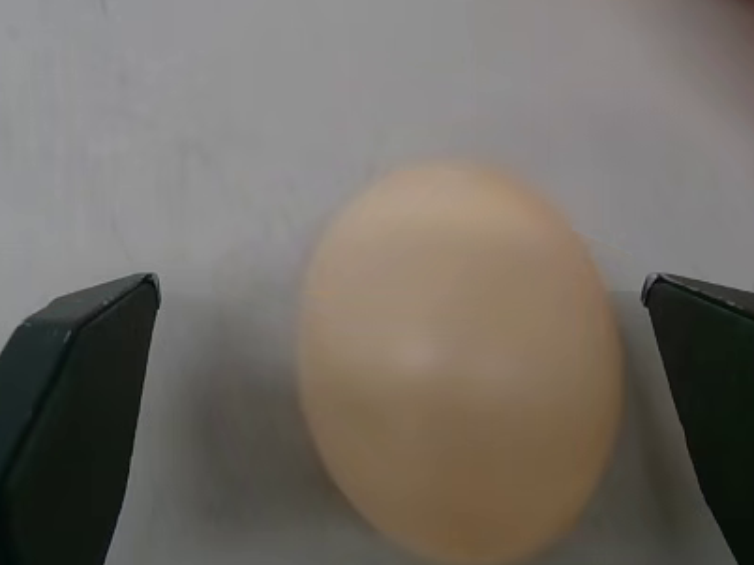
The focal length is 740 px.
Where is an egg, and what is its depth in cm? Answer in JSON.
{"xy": [458, 357], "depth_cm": 8.2}
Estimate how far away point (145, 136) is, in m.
0.13
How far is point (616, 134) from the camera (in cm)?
12.7
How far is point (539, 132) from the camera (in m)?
0.13
